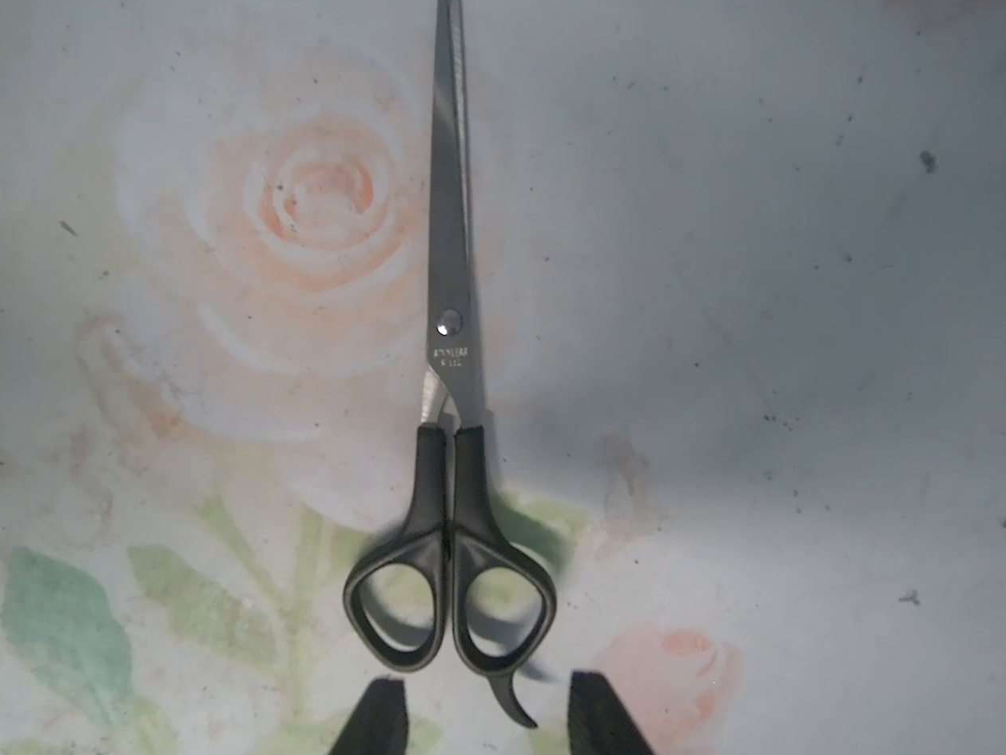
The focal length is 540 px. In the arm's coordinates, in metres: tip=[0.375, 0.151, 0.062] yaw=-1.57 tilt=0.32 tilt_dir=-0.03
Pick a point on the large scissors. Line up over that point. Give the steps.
Large scissors: pixel (452, 544)
Where the gripper would land: (470, 566)
Error right in the image ~ -0.005 m
Error up in the image ~ 0.005 m
Image right, in the arm's axes = (cos(yaw), sin(yaw)) = (cos(-1.57), sin(-1.57)) = (0.001, -1.000)
Image up, in the arm's axes = (-sin(yaw), cos(yaw)) = (1.000, 0.001)
Move = error right * image right + error up * image up = -0.005 * (0.001, -1.000) + 0.005 * (1.000, 0.001) = (0.005, 0.005) m
New position = tip + move = (0.375, 0.151) + (0.005, 0.005) = (0.380, 0.156) m
Length of the move = sqrt(0.005**2 + 0.005**2) = 0.007 m
Lined up to begin with (within 0.02 m)? 0.007 < 0.02, so yes
